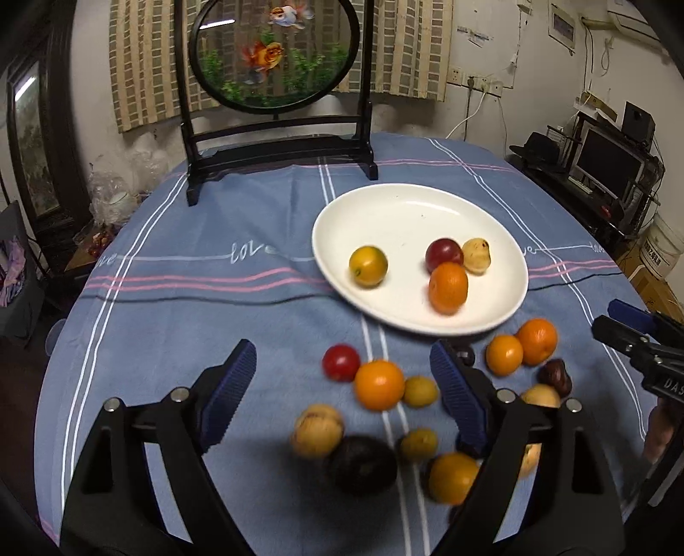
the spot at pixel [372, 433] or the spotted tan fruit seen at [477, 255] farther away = the spotted tan fruit seen at [477, 255]
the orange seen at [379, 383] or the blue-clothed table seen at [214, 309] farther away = the blue-clothed table
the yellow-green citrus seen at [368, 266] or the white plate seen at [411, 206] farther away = the white plate
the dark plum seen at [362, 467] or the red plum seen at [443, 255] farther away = the red plum
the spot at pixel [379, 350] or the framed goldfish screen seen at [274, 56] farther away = the framed goldfish screen seen at [274, 56]
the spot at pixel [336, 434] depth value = 143 mm
